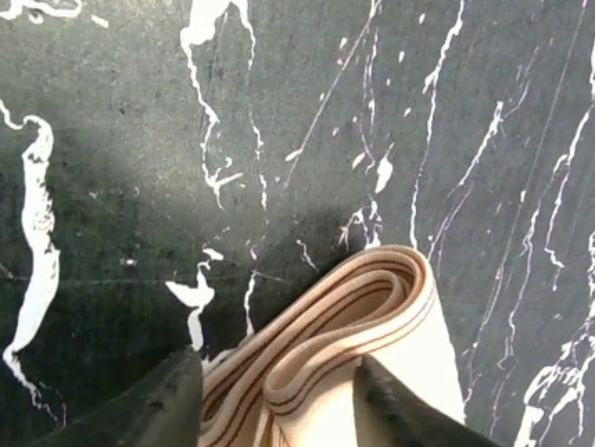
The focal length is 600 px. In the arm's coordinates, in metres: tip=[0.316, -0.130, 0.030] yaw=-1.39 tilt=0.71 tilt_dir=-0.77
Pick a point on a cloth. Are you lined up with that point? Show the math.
Cloth: at (276, 442)
Going straight down, the gripper lands at: (274, 360)
Gap right in the picture ≈ -0.007 m
Gap up in the picture ≈ -0.013 m
Picture right, in the arm's axes = (cos(yaw), sin(yaw)) = (cos(-1.39), sin(-1.39)) = (0.180, -0.984)
Picture up, in the arm's axes = (-sin(yaw), cos(yaw)) = (0.984, 0.180)
Move = gap right × picture right + gap up × picture up = -0.007 × (0.180, -0.984) + (-0.013) × (0.984, 0.180) = (-0.014, 0.005) m
Goal = tip + move = (0.316, -0.130) + (-0.014, 0.005) = (0.302, -0.125) m
Length of the move = √((-0.014)² + 0.005²) = 0.015 m
Lined up (within 0.02 m)? 0.015 < 0.02, so yes
